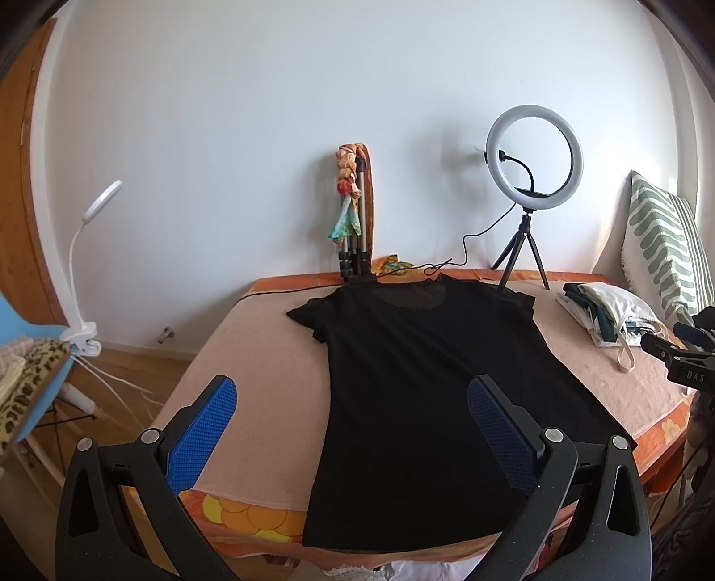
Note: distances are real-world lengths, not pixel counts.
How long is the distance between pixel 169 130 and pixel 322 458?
85.1 centimetres

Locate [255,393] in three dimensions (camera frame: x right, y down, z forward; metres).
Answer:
(-0.142, 0.144, 0.371)

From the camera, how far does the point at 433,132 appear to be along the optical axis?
560 millimetres

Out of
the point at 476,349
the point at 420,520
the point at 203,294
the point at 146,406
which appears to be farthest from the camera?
the point at 203,294

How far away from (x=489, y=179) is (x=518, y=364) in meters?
0.487

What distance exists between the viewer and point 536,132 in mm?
515

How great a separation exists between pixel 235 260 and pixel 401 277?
47.2 cm

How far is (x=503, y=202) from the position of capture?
2.075ft

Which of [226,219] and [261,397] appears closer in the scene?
[261,397]

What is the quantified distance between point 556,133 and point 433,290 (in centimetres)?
59.6

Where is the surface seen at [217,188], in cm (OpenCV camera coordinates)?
(-36.2, -29.1, 63.8)

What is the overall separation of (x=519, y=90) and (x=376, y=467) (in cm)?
86.8

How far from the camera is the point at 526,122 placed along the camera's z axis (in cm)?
50.5

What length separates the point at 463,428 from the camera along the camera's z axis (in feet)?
0.936

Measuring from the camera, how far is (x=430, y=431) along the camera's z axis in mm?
290

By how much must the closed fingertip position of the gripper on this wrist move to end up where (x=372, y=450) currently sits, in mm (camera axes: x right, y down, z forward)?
(24, 141, 148)

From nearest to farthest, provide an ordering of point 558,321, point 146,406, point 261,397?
point 261,397 → point 558,321 → point 146,406

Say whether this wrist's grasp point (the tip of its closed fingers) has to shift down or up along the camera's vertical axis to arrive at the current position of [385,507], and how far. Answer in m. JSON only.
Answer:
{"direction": "down", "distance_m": 0.175}

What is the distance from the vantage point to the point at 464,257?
71.8 centimetres

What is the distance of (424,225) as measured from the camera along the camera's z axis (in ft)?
2.238

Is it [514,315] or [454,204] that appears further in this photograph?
[454,204]

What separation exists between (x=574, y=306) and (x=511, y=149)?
0.422 meters

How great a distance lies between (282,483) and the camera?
0.243 meters

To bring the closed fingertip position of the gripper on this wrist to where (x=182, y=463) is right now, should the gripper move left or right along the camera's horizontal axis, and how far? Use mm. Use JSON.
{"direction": "left", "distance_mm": 50}

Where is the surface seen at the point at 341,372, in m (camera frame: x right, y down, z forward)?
(-0.015, 0.113, 0.399)

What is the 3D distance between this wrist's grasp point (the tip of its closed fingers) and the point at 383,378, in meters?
0.268

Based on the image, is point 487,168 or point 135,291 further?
point 135,291
